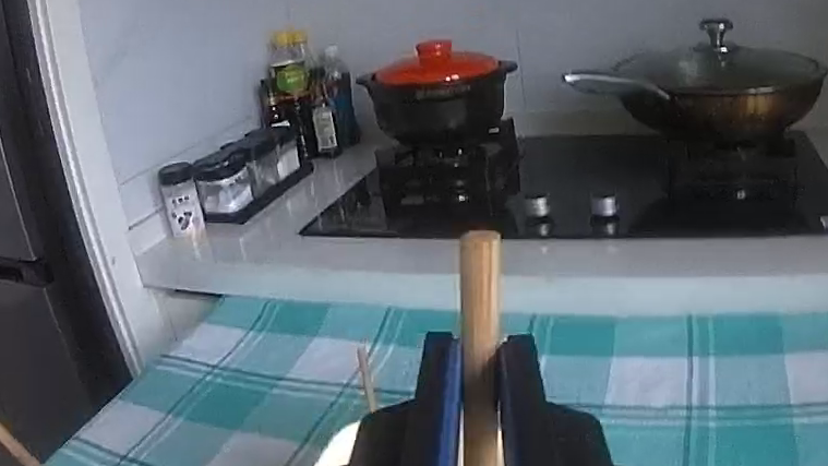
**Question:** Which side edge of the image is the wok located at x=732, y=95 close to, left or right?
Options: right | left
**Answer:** right

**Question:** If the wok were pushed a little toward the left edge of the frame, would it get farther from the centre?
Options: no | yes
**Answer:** no

